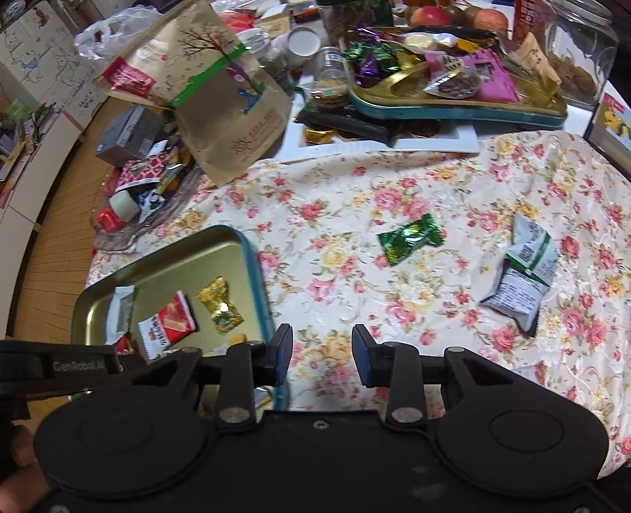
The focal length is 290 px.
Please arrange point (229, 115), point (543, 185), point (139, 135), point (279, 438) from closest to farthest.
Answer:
point (279, 438)
point (543, 185)
point (229, 115)
point (139, 135)

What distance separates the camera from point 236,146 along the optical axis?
1.043 feet

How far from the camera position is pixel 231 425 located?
0.171 feet

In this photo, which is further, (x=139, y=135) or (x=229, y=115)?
(x=139, y=135)

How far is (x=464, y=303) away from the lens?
23.1 cm

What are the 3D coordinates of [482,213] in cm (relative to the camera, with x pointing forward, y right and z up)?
(25.7, 15.7, 4.5)

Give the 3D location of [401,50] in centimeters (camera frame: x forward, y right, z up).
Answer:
(27.6, 9.2, 24.7)

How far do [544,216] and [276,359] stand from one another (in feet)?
0.942

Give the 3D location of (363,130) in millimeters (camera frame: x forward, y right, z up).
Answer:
(301, 44, 141)

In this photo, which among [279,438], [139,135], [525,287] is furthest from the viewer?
[139,135]

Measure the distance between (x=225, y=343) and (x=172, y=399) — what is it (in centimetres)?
22.3

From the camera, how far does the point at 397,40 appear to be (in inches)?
11.55

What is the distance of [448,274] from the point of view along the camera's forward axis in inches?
9.60

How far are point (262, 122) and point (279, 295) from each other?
209 mm

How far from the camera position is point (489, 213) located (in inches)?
10.04

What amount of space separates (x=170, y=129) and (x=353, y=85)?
312 mm

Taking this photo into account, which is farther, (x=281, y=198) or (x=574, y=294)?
(x=281, y=198)

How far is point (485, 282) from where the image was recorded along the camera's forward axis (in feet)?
0.762

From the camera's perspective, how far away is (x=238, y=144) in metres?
0.317

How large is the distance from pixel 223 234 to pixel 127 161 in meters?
0.229

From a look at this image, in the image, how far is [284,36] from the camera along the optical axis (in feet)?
1.082

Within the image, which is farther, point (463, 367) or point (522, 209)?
point (522, 209)

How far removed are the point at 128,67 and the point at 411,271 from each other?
38.1 cm
